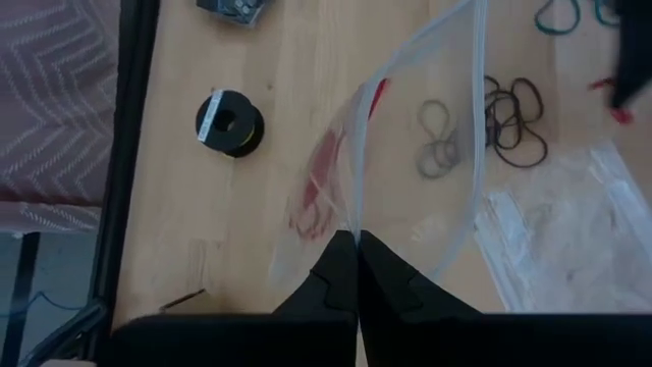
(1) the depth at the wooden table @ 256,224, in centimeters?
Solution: 36.2 cm.
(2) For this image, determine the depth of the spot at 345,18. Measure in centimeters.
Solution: 38.3 cm.
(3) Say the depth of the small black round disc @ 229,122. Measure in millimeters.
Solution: 359 mm.
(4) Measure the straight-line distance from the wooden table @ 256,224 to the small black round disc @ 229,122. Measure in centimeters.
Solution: 11.5 cm.
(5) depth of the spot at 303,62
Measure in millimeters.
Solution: 383 mm.
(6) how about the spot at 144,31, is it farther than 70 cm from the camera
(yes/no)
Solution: No.
